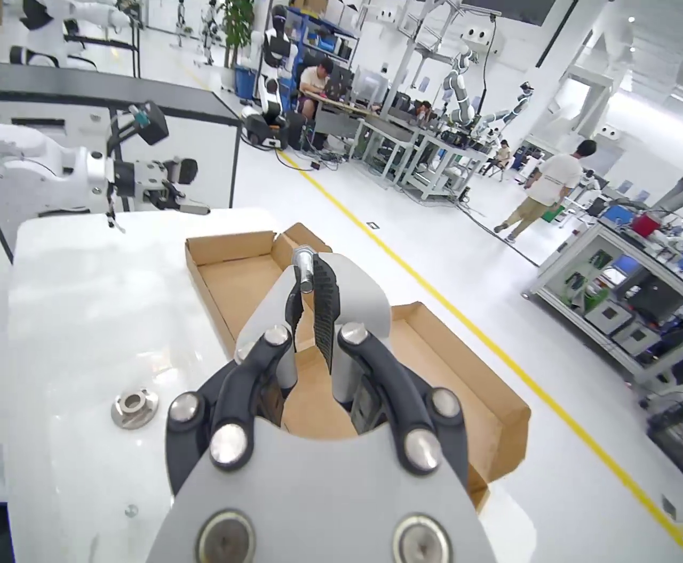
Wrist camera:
What's nearer the camera in this picture, the flange at (134, 407) or the spot at (409, 172)?
Answer: flange at (134, 407)
The spot at (257, 155) is how far from the camera, in m? A rough figure will do. Just the number.
Answer: 2.8
depth check: the spot at (474, 358) beyond the spot at (301, 71)? True or false?
Answer: False
What distance is the spot at (595, 86) from the camera at, in m? A rough figure will do. Just the number.
Answer: 3.6
